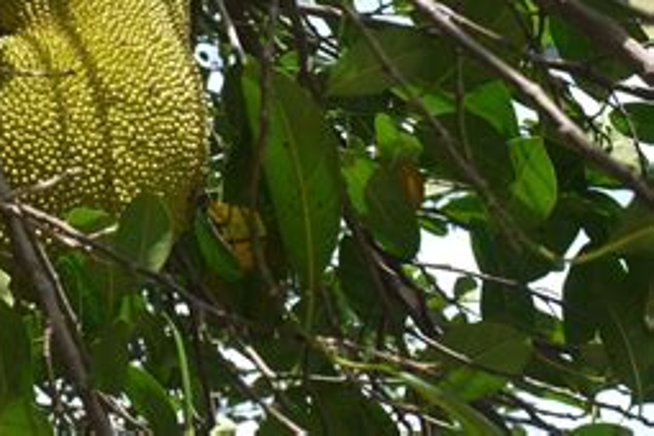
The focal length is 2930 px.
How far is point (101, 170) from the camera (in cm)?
212.3
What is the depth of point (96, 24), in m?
2.238
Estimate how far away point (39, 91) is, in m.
2.161
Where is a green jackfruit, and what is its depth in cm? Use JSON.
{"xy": [55, 52], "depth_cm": 221.4}
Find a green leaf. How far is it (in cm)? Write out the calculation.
Pixel: (298, 173)
Edges: (278, 73), (319, 283)
Span in the image = √((319 - 278)² + (283 - 73)²) = 214 px
Physical span ≈ 14.4 cm
Depth = focal length · physical span / span in the image = 2930 · 14.4 / 214 = 197.2 cm
